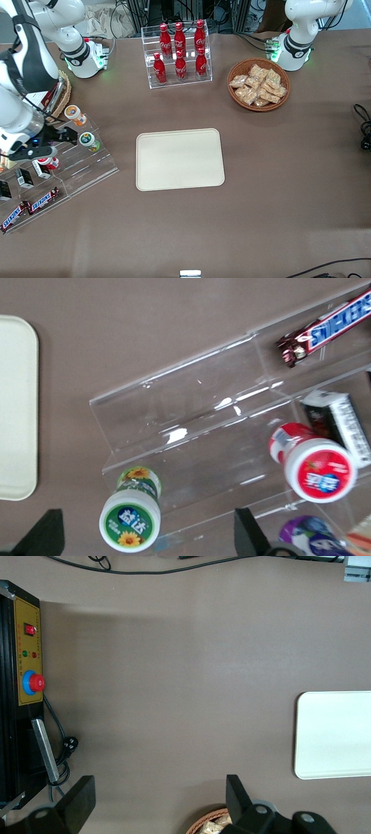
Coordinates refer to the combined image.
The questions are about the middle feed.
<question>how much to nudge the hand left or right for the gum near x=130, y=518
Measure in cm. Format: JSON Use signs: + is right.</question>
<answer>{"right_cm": -2.6}</answer>
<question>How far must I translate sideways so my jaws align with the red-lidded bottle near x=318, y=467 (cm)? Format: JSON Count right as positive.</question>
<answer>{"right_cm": 13.5}</answer>
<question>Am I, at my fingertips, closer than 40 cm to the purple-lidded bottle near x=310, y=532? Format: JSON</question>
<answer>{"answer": true}</answer>
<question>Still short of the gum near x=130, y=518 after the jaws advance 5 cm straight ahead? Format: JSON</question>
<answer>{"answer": true}</answer>
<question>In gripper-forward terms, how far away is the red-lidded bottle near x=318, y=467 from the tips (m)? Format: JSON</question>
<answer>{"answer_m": 0.092}</answer>
